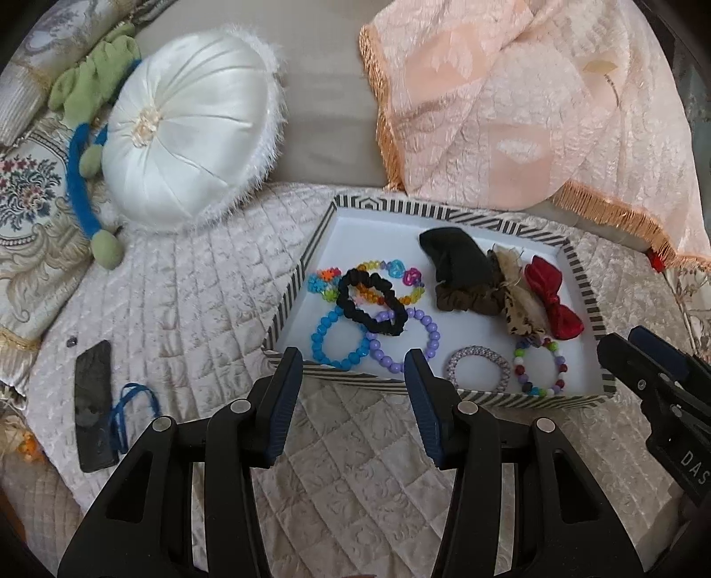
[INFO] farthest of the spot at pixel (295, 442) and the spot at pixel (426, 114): the spot at pixel (426, 114)
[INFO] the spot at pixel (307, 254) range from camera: 0.28 m
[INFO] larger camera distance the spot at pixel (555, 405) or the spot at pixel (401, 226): the spot at pixel (401, 226)
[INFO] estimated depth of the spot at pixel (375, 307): 0.27 m
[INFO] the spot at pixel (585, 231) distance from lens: 0.37 m
